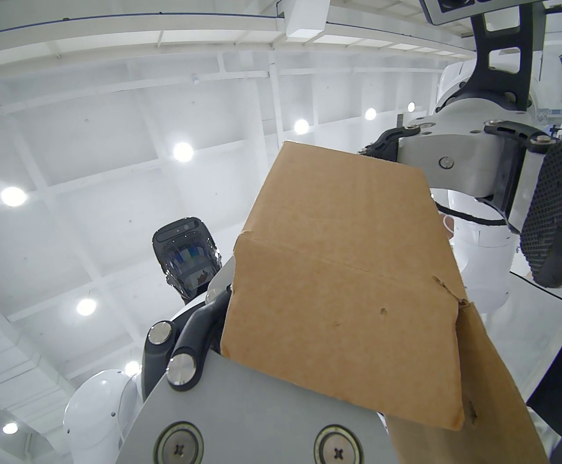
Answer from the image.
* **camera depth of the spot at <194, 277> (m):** 0.53
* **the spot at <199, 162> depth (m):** 3.48
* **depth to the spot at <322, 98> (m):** 3.99
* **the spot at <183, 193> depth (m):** 3.56
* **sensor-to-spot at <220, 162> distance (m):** 3.62
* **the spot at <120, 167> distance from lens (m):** 3.04
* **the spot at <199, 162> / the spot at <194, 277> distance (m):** 3.31
